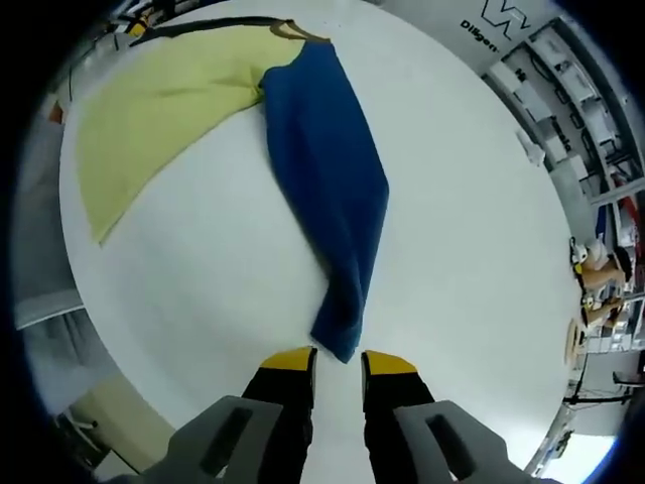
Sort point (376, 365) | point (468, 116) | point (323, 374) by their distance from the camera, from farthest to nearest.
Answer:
1. point (468, 116)
2. point (323, 374)
3. point (376, 365)

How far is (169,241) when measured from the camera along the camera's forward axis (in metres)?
0.133

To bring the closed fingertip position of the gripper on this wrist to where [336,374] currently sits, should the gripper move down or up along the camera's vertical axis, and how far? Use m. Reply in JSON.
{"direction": "down", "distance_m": 0.044}

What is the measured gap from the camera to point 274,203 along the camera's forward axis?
0.164m

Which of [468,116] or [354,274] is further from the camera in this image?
[468,116]

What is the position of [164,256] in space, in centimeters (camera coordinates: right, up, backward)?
(-13.5, -0.4, -12.9)

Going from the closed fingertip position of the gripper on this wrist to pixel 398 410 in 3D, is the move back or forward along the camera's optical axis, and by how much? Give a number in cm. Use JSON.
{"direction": "back", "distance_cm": 7.5}

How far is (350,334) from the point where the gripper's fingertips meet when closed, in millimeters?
15

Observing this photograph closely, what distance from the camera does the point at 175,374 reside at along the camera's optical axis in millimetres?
114

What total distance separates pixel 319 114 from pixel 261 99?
2.72 inches

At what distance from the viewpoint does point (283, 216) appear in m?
0.164

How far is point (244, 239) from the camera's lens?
0.499ft

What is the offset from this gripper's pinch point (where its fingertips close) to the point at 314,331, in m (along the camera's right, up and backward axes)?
(-0.026, -0.004, -0.024)

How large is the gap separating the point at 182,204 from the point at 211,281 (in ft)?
0.230

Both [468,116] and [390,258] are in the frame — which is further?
[468,116]

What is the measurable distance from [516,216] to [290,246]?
39.8 cm

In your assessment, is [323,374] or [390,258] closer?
[323,374]

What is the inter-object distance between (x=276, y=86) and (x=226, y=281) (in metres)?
0.198

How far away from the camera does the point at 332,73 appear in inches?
8.28

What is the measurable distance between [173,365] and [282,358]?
111mm

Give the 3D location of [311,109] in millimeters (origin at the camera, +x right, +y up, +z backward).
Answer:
(-24, 148, -185)

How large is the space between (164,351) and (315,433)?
0.144 m

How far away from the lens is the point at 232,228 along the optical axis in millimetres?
151

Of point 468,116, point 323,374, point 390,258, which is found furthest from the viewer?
point 468,116

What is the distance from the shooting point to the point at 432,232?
206 mm

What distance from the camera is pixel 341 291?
157mm

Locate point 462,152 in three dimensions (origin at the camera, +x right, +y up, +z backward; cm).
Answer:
(19.4, 15.1, -25.9)
